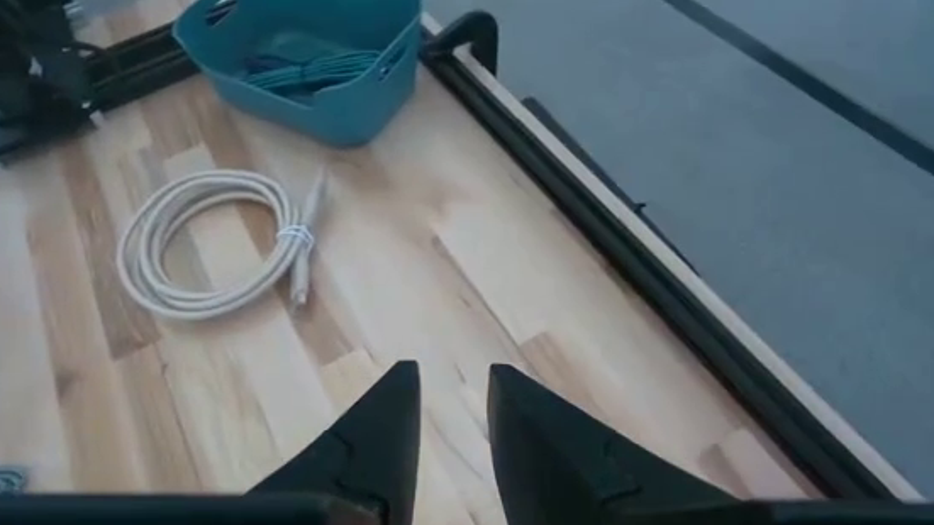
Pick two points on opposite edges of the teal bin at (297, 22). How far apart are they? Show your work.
Physical size: about 20.2 cm
Edge pixels: (199, 65), (416, 65)
Size in the image = 416 - 199 = 217 px
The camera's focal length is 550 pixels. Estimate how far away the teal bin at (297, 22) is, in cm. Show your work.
Distance from the camera = focal length * physical size / size in the image = 550 * 20.2 / 217 = 51.2 cm
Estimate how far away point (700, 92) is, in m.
1.724
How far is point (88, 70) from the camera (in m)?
0.562
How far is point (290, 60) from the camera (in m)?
0.551
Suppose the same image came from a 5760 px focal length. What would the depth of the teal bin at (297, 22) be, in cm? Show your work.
Distance from the camera = focal length * physical size / size in the image = 5760 * 20.2 / 217 = 536.2 cm
